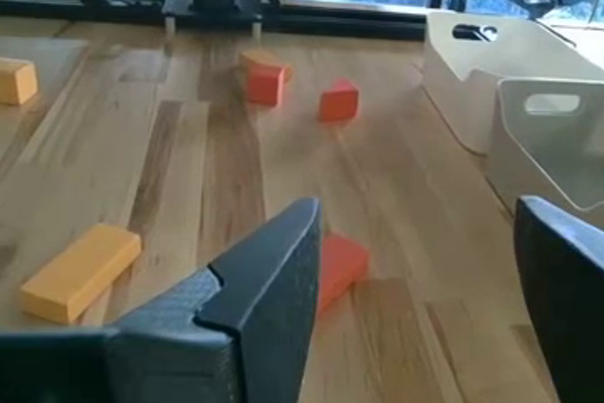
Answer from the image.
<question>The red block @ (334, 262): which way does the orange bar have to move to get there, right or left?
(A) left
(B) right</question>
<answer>B</answer>
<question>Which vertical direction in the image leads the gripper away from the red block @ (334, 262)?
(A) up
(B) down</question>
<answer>A</answer>
